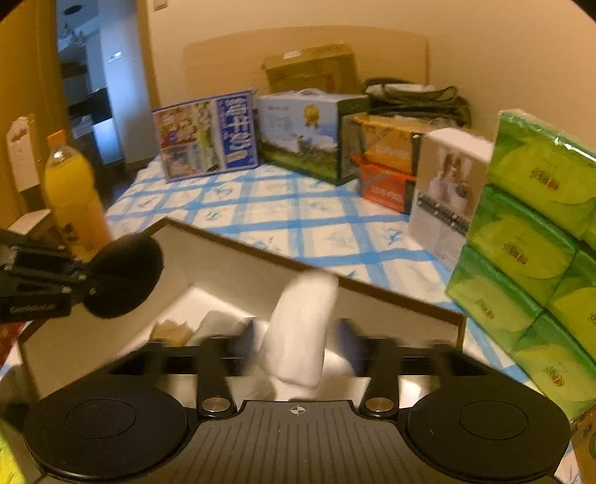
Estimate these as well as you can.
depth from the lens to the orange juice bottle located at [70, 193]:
31.2 cm
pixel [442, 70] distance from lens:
107.2 cm
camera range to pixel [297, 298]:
14.0 cm
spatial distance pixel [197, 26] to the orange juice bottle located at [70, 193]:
137.5 cm
